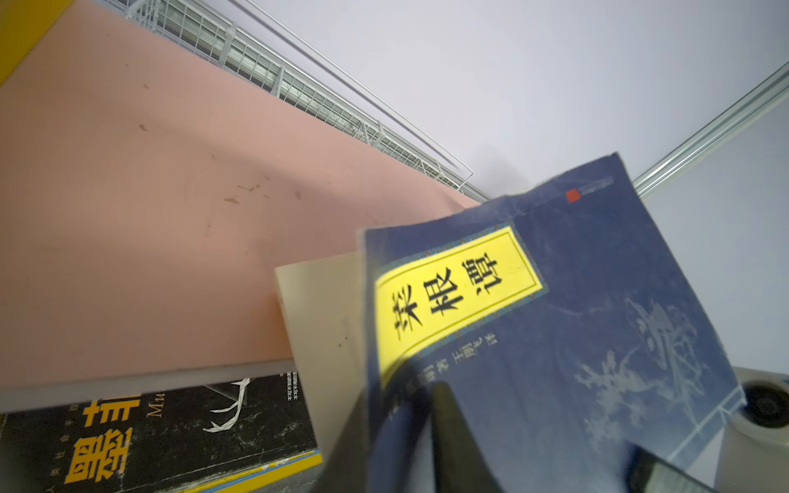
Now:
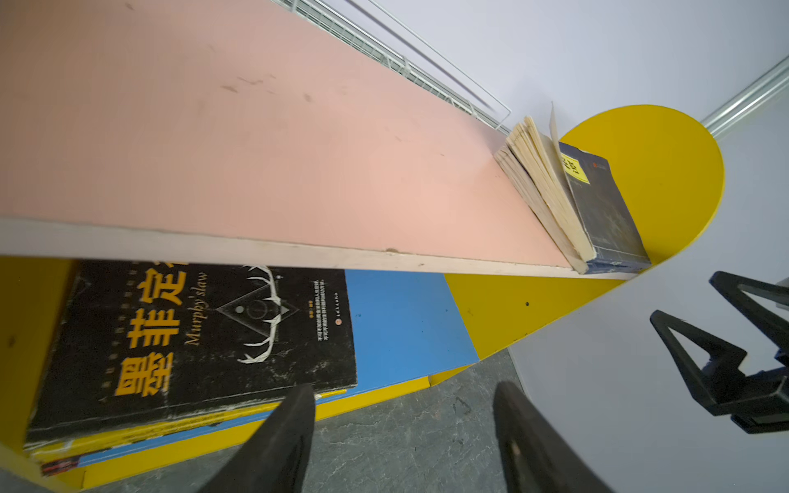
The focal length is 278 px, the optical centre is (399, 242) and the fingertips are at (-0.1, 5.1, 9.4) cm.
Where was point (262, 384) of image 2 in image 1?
[228, 454]
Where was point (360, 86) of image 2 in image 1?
[341, 169]
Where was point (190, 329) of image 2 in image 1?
[154, 399]
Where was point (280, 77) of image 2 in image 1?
[274, 177]
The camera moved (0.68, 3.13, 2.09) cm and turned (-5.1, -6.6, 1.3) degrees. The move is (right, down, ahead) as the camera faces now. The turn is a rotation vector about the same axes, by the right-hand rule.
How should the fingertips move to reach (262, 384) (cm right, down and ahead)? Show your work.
Same point in image 1: (228, 454)
Lens distortion: small, but non-square pixels can throw off triangulation
Depth by eye ~ 23.1 cm
Right of the camera ~ -11.5 cm
Down from the camera ~ 11.1 cm
Offset = (right, down, depth) - fingertips = (-11.5, 11.1, 23.1) - (-0.1, 5.1, 9.4) = (-11.4, 6.0, 13.7) cm
Between the fingers? no
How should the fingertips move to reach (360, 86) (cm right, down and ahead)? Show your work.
Same point in image 1: (341, 169)
Lens distortion: small
Without the rotation = (341, 169) rotated by (5.1, 6.6, -1.3) degrees = (371, 144)
Shift in y = 144 - 86 = 58 px
Pixels from centre = 144 - 242 = -98 px
Depth = (focal length * move down - pixels from centre * move ahead) / shift = (278 * 3.13 - (-98) * 2.09) / 58 = (870.14 - (-204.82)) / 58 = 1074.96 / 58 = 18.5 cm
Right of the camera ~ -2.6 cm
Down from the camera ~ -9.7 cm
Offset = (right, down, depth) - fingertips = (-2.6, -9.7, 18.5) - (-0.1, 5.1, 9.4) = (-2.5, -14.8, 9.1) cm
Between the fingers? no
